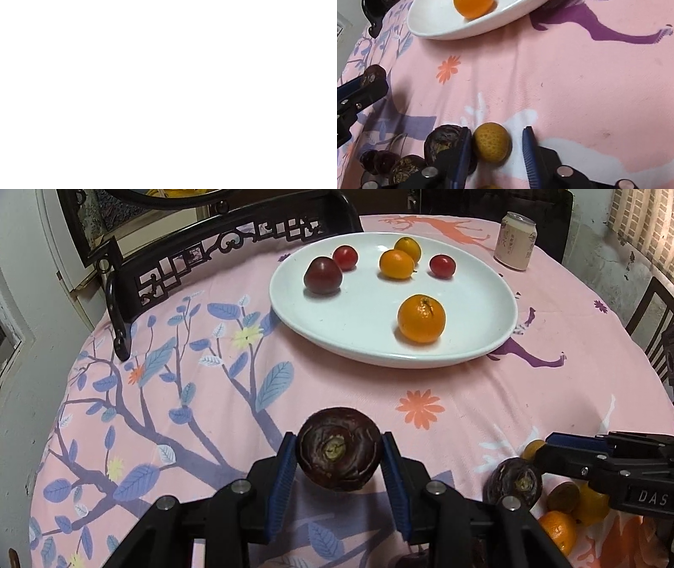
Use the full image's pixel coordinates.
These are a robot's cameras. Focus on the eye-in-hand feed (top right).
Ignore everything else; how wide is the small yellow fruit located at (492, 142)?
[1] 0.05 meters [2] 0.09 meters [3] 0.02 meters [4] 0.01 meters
[3]
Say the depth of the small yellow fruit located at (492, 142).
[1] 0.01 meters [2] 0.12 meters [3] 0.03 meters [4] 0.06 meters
[2]
